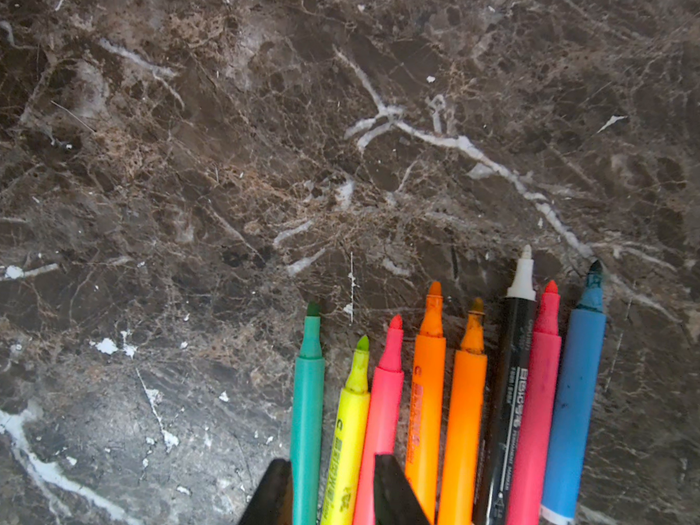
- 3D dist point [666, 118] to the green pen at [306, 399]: 24.2 cm.
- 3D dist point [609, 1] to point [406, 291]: 19.3 cm.
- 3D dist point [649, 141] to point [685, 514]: 18.4 cm.
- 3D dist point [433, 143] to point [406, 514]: 17.1 cm.
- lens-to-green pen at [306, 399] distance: 16.8 cm.
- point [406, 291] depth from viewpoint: 18.9 cm.
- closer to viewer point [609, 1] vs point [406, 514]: Point [406, 514].
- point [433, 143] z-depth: 19.8 cm.
